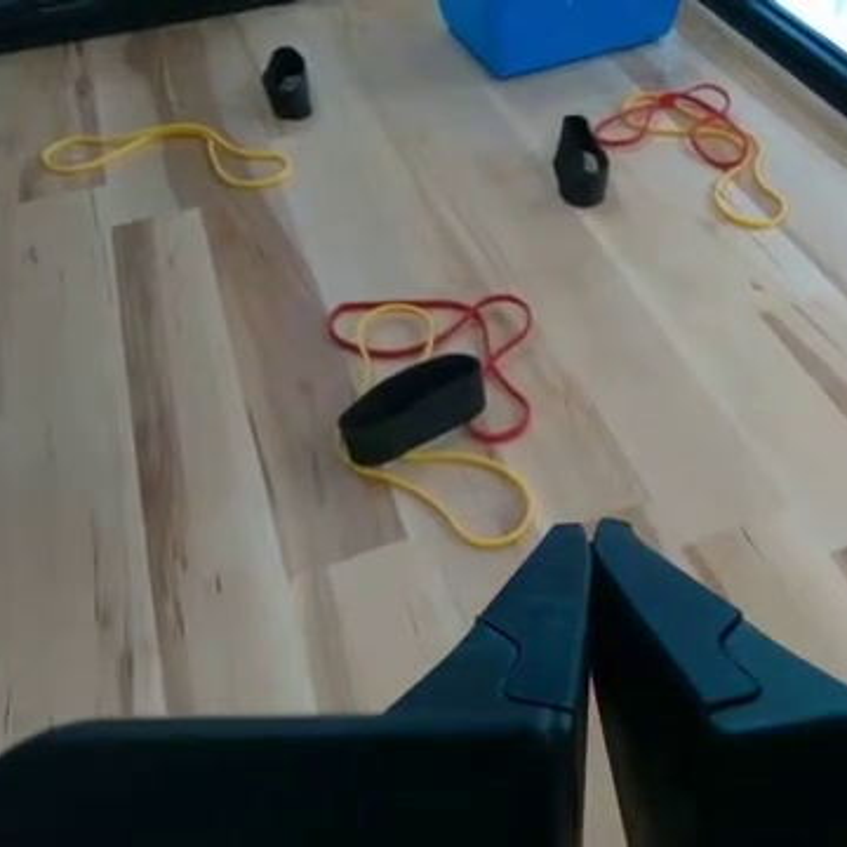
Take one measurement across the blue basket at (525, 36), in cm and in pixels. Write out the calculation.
Physical size ≈ 12.8 cm
Edges: (457, 38), (657, 38)
Apparent size = 657 - 457 = 200 px
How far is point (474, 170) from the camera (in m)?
0.412
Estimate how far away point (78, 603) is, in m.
0.257
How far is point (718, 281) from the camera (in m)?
0.356
